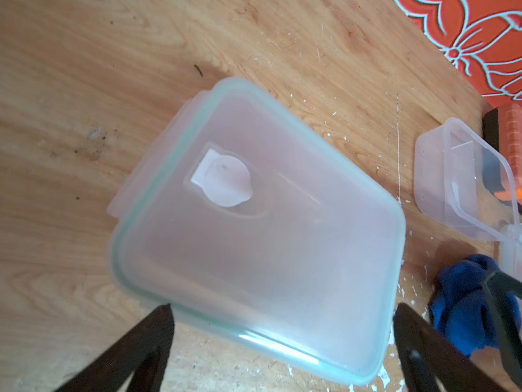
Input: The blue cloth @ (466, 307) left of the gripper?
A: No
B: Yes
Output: A
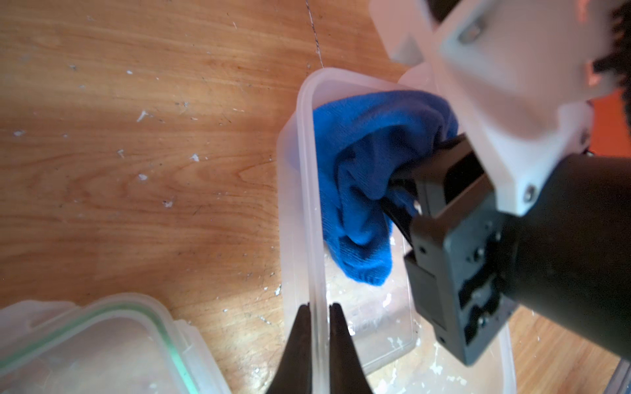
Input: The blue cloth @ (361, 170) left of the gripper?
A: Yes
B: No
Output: B
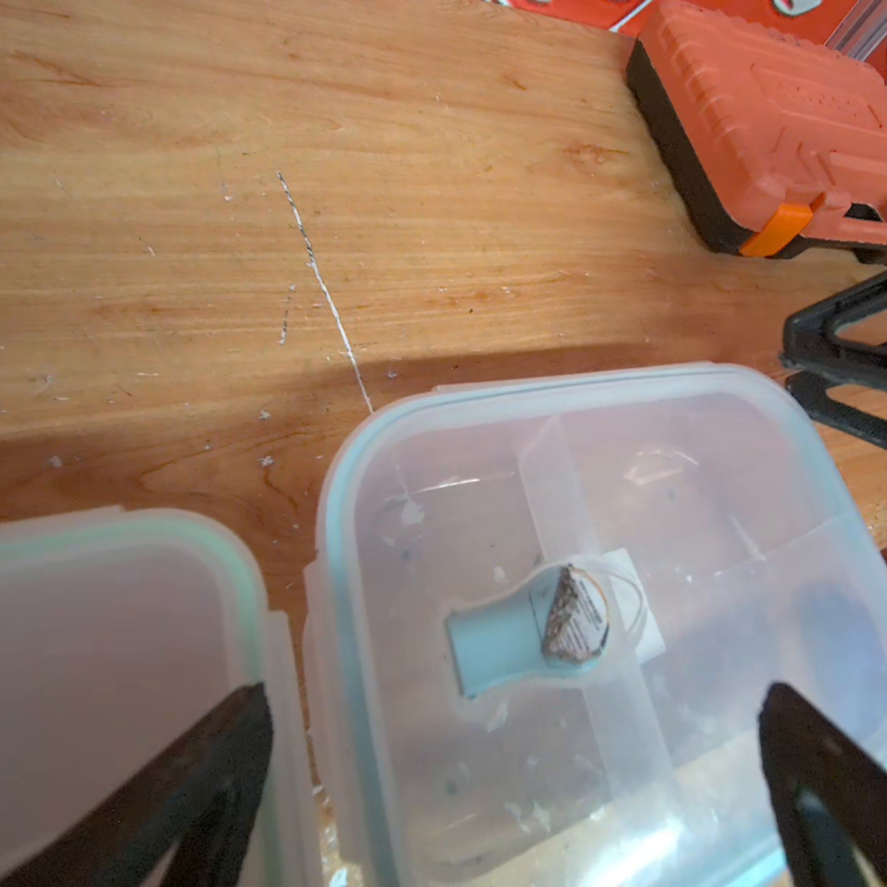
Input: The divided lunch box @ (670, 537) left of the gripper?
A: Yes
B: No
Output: B
